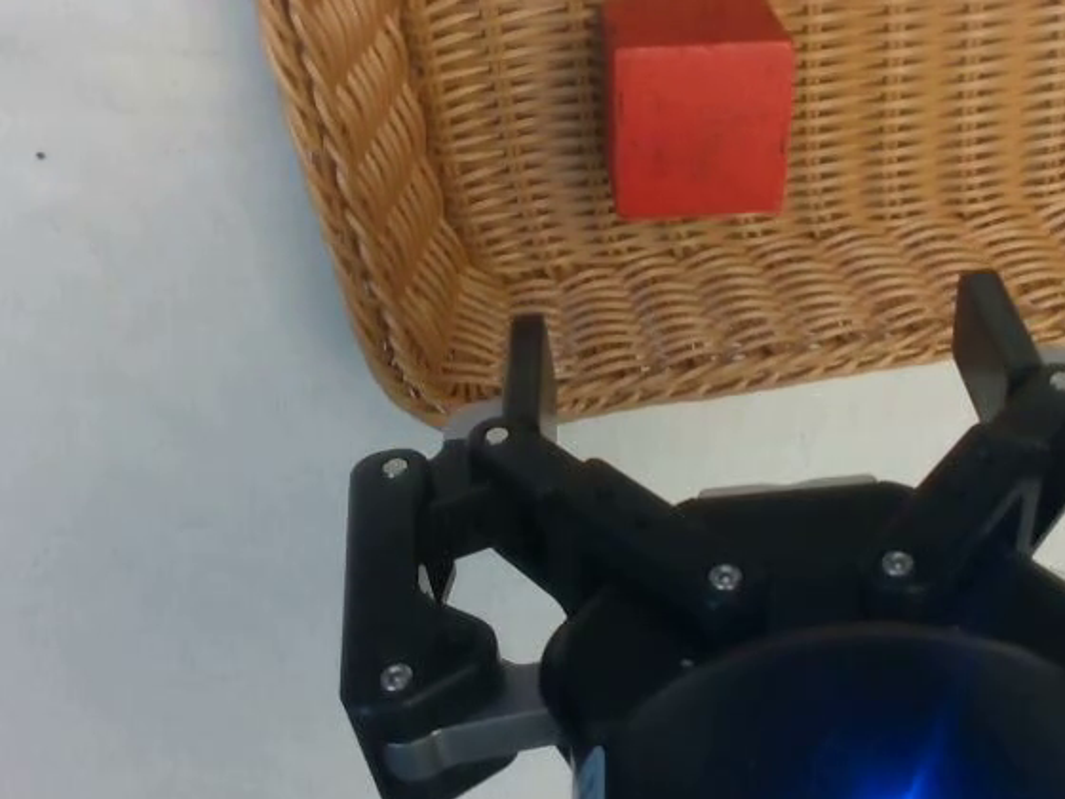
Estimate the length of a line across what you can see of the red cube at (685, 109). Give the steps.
Real size ≈ 5.2 cm
Endpoints: (607, 109), (792, 109)
Size in the image = 792 − 607 = 185 px
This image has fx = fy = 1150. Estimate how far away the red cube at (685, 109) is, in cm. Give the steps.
Depth = focal length × real size / size in the image = 1150 × 5.2 / 185 = 32.3 cm
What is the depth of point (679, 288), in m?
0.40
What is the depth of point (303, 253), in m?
0.41
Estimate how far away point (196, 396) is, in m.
0.44
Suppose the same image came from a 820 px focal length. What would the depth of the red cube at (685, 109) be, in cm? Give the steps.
Depth = focal length × real size / size in the image = 820 × 5.2 / 185 = 23.0 cm
